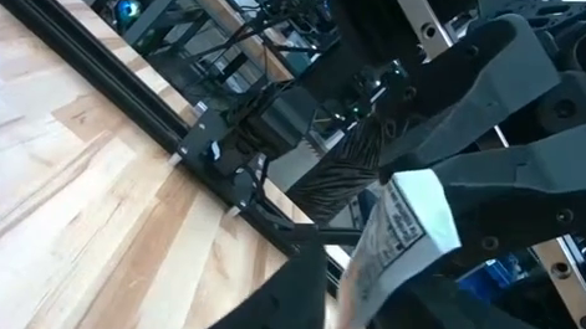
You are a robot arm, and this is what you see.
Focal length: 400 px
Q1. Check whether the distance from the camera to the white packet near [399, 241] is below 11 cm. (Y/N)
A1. Y

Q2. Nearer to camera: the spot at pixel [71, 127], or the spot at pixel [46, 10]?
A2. Going with the spot at pixel [71, 127].

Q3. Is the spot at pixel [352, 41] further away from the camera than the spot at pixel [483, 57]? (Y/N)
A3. Y

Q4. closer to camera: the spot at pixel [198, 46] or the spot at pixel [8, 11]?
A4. Looks like the spot at pixel [8, 11].

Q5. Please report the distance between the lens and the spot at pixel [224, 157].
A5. Its depth is about 56 cm.

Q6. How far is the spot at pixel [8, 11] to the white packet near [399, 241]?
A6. I'd say 57 cm.

